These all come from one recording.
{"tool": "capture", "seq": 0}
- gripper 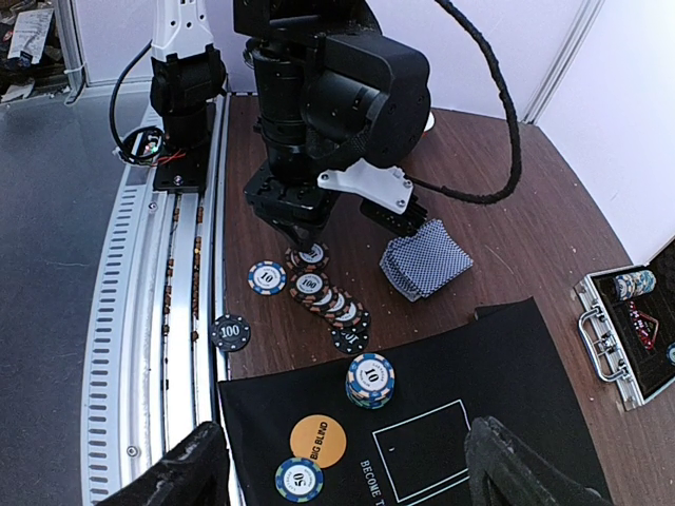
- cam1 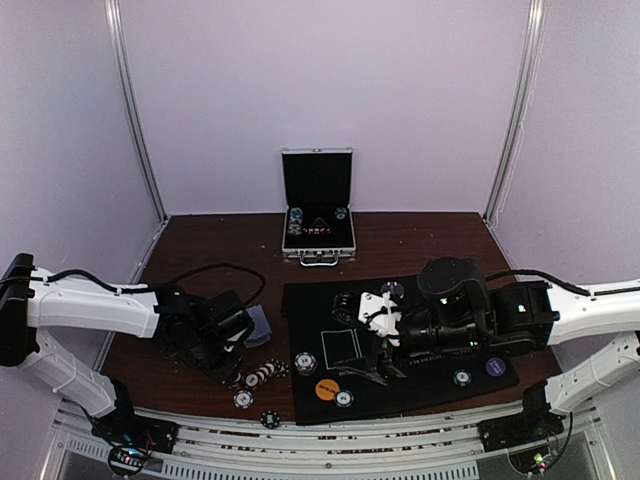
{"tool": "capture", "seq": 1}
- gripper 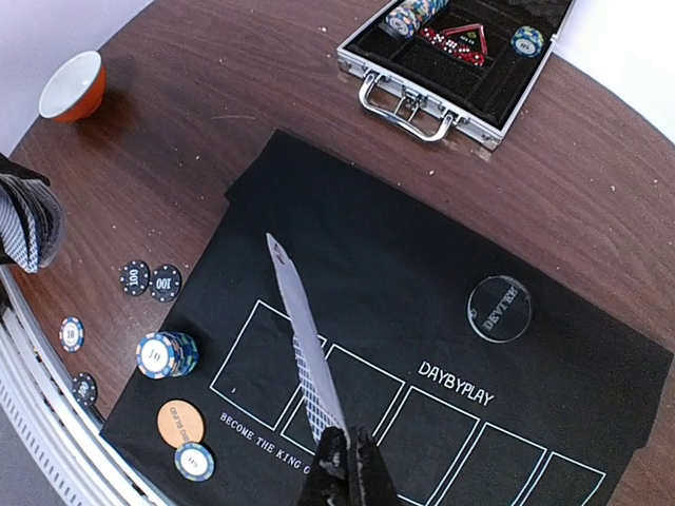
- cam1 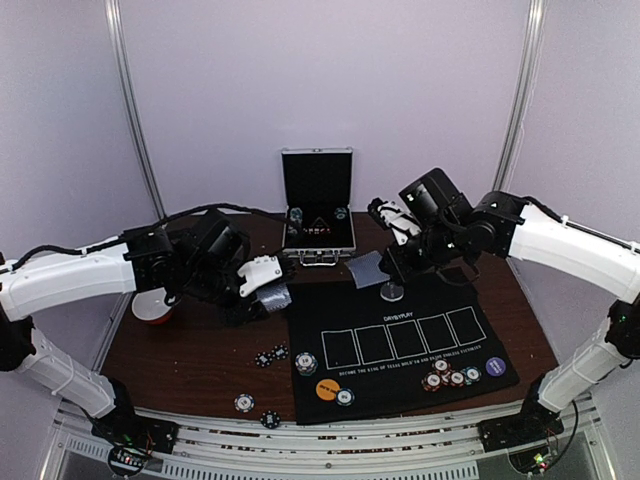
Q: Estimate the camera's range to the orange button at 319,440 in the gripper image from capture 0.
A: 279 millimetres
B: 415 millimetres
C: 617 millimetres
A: A
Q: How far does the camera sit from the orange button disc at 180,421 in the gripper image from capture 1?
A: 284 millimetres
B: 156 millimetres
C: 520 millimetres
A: A
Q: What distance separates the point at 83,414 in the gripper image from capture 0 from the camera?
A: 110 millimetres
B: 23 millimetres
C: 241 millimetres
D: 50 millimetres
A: C
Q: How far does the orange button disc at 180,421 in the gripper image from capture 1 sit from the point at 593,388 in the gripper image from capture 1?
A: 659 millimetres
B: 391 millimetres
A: B
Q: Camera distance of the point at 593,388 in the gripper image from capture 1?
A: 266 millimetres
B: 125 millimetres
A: A
